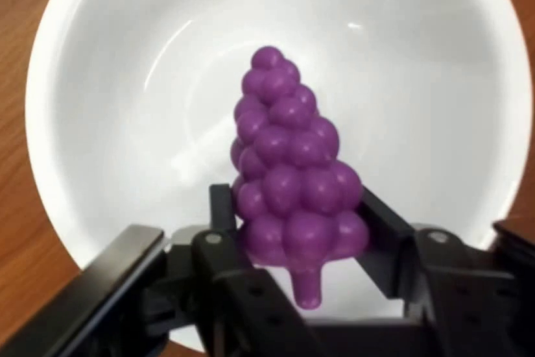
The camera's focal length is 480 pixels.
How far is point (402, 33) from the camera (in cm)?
22.7
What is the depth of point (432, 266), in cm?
10.6
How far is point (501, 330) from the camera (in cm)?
8.5
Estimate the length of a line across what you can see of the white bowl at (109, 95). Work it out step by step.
Real span: about 21.5 cm
Opposite edges: (26, 100), (529, 74)
Span in pixels = sqrt((529 - 26)^2 + (100 - 74)^2) = 504 px
